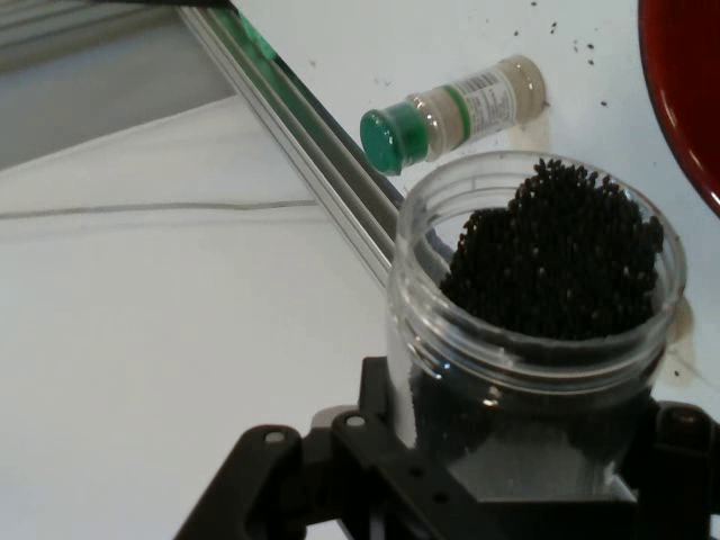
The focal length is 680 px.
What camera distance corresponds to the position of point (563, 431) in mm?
138

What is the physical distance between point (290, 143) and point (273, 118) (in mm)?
54

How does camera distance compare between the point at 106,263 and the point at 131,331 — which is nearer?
the point at 131,331

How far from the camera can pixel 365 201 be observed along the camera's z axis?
0.792 metres

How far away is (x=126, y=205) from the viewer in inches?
35.34

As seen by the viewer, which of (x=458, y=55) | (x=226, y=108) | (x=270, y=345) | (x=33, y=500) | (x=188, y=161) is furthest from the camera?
(x=226, y=108)

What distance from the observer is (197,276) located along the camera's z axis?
2.711 feet

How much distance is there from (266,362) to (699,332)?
48.3cm

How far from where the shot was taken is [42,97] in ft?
3.397

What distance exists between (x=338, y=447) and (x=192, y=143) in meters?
0.909

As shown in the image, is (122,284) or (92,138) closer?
(122,284)

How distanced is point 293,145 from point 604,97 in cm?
58.0

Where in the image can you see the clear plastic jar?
[537,343]

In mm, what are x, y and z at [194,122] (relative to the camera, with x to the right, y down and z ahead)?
(-246, -220, 1013)

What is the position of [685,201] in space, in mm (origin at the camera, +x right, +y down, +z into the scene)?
(158, -33, 334)

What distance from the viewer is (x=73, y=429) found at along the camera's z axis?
0.695 meters

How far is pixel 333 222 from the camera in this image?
0.862m

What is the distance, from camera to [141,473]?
66.6cm
